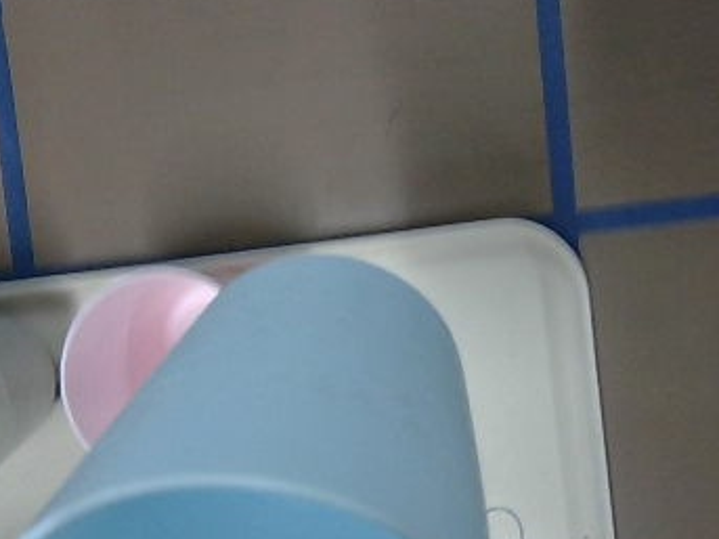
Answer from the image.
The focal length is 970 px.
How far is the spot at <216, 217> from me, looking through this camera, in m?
0.429 m from the camera.

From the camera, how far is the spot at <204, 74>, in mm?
423 mm.

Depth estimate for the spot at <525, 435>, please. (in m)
0.421 m, roughly.

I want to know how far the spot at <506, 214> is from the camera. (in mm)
Roughly 413 mm from the viewpoint.

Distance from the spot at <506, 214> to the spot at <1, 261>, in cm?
It's about 22.5 cm.

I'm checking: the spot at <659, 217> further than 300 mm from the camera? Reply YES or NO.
YES

